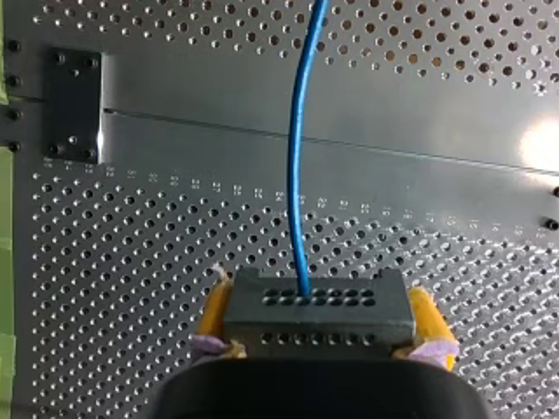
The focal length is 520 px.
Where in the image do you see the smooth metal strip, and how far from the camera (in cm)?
[378, 123], 46.1 cm

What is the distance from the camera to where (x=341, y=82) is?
1.504 feet

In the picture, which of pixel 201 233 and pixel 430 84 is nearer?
pixel 430 84

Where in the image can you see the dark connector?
(317, 316)

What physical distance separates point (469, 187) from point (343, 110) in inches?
5.19

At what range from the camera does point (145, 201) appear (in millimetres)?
506

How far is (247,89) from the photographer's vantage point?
47.1cm

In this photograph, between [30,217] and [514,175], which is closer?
[514,175]

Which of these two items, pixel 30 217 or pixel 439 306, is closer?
pixel 439 306

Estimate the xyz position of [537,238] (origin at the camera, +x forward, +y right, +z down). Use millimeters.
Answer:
(463, 233, 26)

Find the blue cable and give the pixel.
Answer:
(294,157)

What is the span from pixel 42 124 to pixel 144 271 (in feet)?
0.534

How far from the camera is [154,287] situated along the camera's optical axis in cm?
52.4

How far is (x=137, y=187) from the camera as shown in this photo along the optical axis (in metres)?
0.504

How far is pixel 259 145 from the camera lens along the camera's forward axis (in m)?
0.480

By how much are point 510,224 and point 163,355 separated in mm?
361

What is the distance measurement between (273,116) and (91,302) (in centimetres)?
26.1

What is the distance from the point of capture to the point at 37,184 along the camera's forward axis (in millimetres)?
516

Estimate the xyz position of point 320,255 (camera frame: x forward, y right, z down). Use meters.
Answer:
(0.495, 0.039, 0.044)

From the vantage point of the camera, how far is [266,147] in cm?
47.9
